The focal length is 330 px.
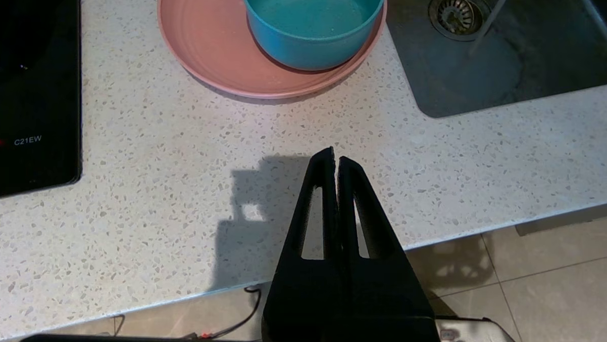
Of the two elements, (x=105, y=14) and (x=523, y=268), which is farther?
(x=523, y=268)

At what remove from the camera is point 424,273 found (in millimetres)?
1006

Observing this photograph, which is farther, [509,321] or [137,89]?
[509,321]

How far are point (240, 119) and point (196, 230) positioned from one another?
100 mm

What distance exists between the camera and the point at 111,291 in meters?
0.240

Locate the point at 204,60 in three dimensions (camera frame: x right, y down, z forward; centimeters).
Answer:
(-8.7, -9.7, 29.0)

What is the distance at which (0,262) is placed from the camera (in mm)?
244

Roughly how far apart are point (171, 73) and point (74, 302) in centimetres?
20.2

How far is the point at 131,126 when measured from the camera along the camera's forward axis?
0.919 feet

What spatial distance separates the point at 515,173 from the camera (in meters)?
0.269

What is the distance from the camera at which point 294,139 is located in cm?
27.8

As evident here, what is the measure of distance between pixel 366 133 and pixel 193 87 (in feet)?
0.520

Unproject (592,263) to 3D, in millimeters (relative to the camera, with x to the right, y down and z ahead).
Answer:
(917, 293, 1029)

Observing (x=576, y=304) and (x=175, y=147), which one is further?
(x=576, y=304)

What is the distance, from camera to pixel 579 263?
102.7 cm

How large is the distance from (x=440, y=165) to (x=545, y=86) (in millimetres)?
130

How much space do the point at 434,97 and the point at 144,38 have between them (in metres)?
0.273

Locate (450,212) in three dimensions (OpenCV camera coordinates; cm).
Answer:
(11.7, 3.3, 25.8)

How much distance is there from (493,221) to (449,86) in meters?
0.123

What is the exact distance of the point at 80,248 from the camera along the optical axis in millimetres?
249

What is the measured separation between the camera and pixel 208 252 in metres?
0.250
